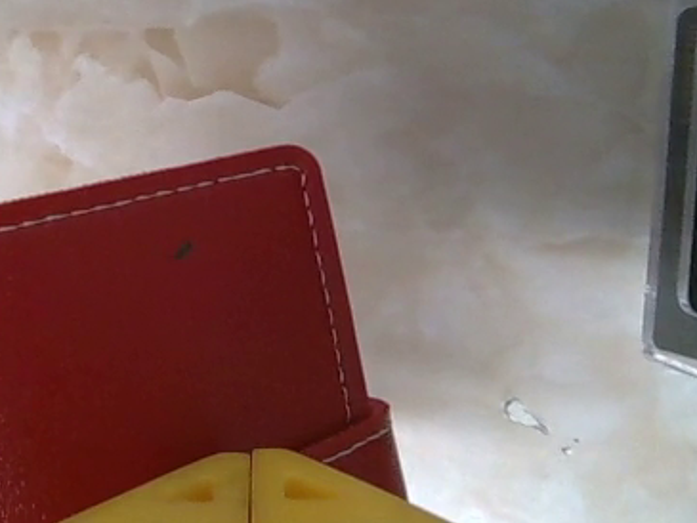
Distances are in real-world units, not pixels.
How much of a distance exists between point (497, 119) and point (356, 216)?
1.79 inches

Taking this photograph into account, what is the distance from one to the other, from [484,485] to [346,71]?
11.8 centimetres

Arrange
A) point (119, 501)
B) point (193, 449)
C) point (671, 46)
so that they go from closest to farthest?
point (119, 501), point (193, 449), point (671, 46)

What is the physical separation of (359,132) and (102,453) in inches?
5.20

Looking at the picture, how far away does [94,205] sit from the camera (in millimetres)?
94

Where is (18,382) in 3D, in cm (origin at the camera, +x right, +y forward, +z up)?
(-4.1, 9.0, -1.5)

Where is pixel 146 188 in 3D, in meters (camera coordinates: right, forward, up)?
(-0.027, 0.097, 0.010)

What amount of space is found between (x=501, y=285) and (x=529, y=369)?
23 mm

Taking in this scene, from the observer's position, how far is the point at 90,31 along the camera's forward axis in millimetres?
210

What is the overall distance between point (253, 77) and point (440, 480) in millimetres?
122

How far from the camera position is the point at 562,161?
20.4cm

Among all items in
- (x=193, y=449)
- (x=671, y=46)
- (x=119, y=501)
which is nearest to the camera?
(x=119, y=501)

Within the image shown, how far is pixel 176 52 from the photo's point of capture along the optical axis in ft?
0.686

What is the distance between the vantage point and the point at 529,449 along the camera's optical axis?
0.688 ft

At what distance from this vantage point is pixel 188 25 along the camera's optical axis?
0.684ft

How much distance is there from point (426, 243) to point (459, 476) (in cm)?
6.3

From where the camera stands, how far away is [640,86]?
20.2 cm

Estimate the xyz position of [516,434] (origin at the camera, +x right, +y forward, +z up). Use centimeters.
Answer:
(4.4, 21.0, -4.5)

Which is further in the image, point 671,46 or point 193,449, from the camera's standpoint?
point 671,46

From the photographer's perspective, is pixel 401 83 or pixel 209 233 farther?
pixel 401 83

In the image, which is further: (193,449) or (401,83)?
(401,83)

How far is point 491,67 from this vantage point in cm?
20.4

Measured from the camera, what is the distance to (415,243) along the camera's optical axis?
20.8cm
